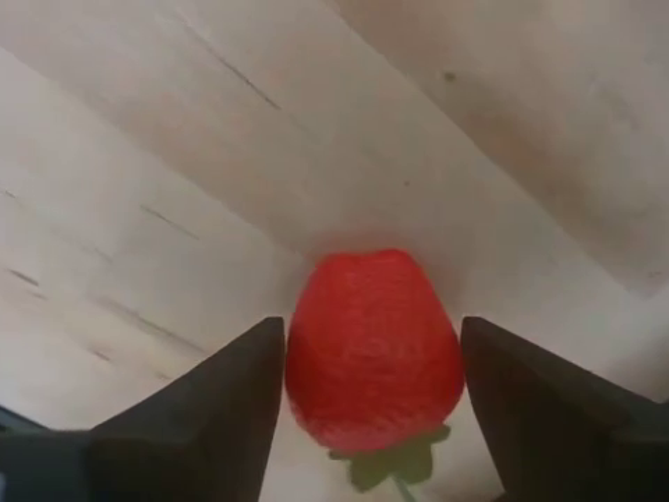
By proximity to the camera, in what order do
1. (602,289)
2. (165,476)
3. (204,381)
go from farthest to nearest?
(602,289)
(204,381)
(165,476)

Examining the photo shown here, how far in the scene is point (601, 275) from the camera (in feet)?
0.37

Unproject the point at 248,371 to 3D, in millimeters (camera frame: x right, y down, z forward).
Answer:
(-14, 20, 76)

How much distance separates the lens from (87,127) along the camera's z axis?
96 mm

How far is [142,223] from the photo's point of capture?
10.8 cm

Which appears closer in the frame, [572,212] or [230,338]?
[572,212]

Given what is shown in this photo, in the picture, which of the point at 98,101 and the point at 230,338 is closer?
the point at 98,101

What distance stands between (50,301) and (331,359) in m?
0.08

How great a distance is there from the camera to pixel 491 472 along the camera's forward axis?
0.499 feet

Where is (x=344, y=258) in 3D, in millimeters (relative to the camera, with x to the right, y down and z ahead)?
(2, 2, 107)

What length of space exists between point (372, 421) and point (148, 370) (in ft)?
0.25

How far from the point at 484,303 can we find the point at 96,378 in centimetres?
11.5

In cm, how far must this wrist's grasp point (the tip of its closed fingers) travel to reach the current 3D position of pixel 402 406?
2.2

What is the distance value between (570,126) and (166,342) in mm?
114

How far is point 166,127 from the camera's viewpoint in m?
0.10

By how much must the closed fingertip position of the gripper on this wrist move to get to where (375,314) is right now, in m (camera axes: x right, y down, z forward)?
(-0.002, -0.006, -0.014)

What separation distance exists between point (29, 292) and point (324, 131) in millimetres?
90

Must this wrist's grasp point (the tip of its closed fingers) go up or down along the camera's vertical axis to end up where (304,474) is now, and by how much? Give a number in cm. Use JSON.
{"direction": "down", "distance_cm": 5.9}

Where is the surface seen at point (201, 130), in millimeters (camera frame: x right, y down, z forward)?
(-28, -26, 96)

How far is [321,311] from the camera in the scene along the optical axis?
0.324 feet

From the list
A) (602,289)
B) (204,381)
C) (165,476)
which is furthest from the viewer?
(602,289)

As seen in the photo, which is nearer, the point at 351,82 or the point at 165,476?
the point at 165,476

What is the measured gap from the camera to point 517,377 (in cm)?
8.0

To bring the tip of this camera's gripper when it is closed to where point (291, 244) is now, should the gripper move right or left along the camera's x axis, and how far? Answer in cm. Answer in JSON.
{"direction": "left", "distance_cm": 2.1}

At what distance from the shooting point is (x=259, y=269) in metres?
0.11

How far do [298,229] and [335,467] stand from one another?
0.304 ft

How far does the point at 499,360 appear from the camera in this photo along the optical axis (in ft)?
0.28
